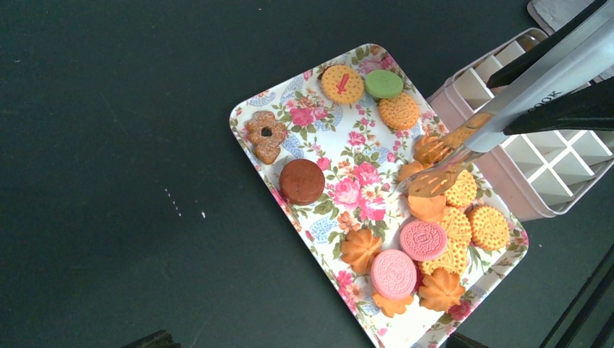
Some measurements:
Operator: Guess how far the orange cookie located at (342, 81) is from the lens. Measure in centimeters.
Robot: 34.7
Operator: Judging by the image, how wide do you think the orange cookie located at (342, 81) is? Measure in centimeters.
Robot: 4.8
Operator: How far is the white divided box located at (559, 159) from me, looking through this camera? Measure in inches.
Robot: 13.5
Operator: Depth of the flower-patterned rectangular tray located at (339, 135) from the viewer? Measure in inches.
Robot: 13.5
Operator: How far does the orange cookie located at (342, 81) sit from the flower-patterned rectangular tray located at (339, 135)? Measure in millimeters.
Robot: 61
